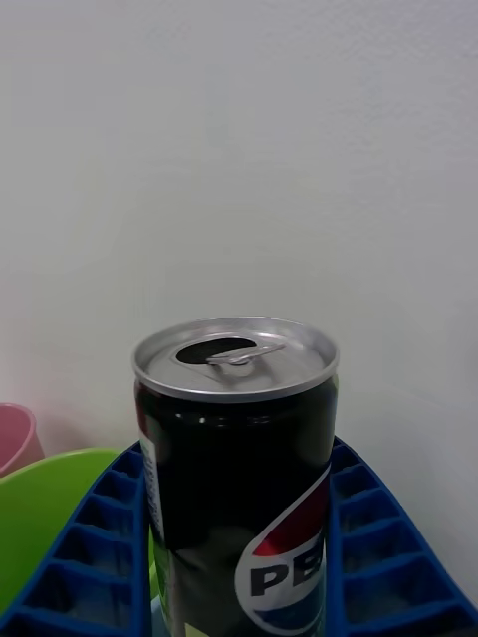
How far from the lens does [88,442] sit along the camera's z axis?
403mm

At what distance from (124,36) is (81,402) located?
309 mm

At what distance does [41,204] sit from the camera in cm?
31.0

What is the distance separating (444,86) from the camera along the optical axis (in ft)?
0.532

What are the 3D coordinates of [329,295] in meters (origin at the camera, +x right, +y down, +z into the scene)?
(0.053, -0.015, 0.220)

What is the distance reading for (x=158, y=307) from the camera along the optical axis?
0.287 m

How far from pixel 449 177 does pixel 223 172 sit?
0.381 feet

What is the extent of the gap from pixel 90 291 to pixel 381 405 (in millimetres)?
235

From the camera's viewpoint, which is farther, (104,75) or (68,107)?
(68,107)

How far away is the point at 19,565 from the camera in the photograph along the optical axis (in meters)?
0.301

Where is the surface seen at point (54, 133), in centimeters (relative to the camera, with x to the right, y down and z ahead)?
(-12.9, -13.4, 27.6)

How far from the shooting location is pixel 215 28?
0.651 ft

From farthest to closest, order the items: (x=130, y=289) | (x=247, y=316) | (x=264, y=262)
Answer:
(x=130, y=289)
(x=247, y=316)
(x=264, y=262)

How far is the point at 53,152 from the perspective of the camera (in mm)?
283

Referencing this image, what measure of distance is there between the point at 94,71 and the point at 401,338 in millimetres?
245

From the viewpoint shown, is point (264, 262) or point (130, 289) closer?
point (264, 262)

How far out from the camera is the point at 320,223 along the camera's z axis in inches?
8.18

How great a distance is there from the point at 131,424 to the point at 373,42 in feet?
1.061

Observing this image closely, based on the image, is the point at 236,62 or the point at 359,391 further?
the point at 359,391

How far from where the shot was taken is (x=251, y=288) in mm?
243

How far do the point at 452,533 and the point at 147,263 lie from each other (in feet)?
0.863

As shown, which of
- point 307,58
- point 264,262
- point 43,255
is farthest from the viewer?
point 43,255

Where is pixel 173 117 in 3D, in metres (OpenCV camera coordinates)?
(-0.036, -0.119, 0.227)
